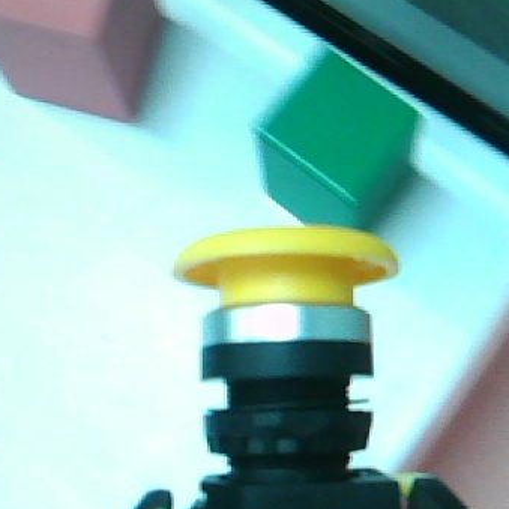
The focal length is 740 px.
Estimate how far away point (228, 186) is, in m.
0.336
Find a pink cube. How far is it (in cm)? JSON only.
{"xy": [77, 53], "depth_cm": 30.1}
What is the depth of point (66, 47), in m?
0.298
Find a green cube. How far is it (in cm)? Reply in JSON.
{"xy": [334, 140], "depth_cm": 28.7}
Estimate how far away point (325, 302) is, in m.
0.106
